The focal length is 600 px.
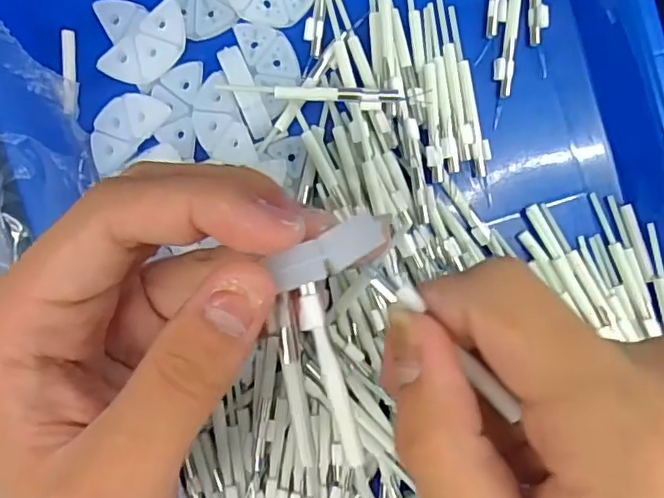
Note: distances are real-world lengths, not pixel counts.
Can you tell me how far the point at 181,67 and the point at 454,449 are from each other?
0.186 metres

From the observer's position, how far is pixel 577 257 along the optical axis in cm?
25.1

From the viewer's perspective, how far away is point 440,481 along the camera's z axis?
0.432ft

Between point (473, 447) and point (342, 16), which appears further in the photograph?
point (342, 16)

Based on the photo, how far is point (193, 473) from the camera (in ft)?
0.823

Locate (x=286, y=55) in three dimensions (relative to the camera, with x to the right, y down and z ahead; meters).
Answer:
(-0.019, -0.079, 0.245)

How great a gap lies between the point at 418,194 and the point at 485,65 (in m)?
0.062

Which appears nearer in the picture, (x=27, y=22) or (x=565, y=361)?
(x=565, y=361)

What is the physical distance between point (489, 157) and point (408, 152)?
0.119 ft

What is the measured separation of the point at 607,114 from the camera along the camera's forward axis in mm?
251

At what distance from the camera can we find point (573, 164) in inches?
9.94

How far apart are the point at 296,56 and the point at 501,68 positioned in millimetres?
84

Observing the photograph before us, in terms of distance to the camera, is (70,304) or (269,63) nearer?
(70,304)

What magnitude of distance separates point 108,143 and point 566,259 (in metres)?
0.193

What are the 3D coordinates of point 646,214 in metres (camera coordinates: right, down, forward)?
(0.129, -0.014, 0.247)

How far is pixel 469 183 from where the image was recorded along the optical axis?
25.0 centimetres

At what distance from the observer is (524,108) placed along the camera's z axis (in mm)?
252

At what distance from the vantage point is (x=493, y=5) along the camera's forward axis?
0.245 meters

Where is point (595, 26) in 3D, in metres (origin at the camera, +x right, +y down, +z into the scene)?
(0.108, -0.091, 0.247)

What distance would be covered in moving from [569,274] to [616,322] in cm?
2.7

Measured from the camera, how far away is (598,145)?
0.252 meters
